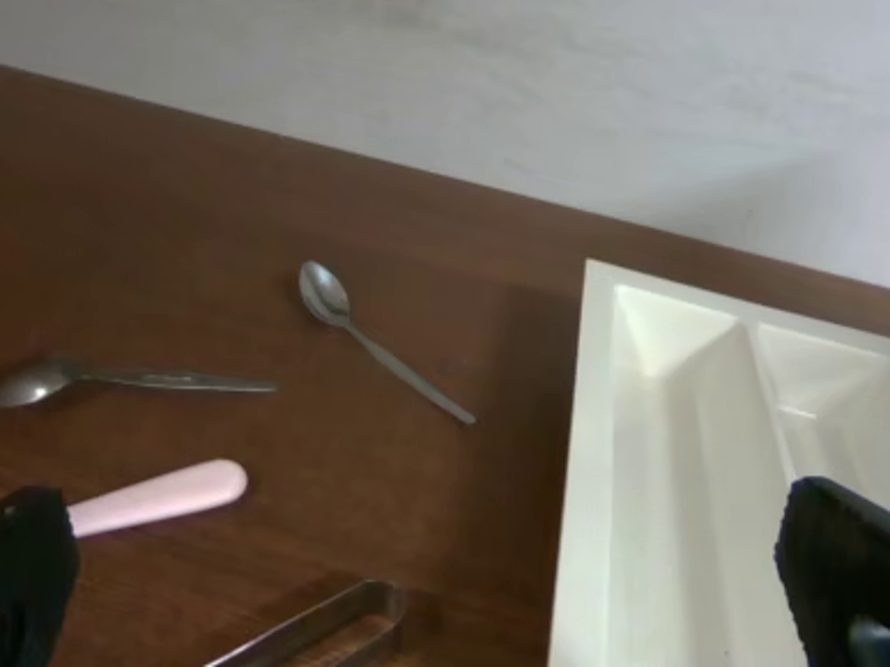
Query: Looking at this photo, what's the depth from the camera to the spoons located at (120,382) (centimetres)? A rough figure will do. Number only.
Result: 35
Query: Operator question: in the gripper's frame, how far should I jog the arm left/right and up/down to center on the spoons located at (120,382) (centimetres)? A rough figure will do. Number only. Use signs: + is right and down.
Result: [-15, 14]
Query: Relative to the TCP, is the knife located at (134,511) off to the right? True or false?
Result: false
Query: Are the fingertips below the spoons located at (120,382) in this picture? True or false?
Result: true
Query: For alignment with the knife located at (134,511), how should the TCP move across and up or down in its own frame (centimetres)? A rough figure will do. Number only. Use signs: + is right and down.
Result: [-12, 14]
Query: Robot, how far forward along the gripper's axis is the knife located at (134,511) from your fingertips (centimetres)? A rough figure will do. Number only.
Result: 14
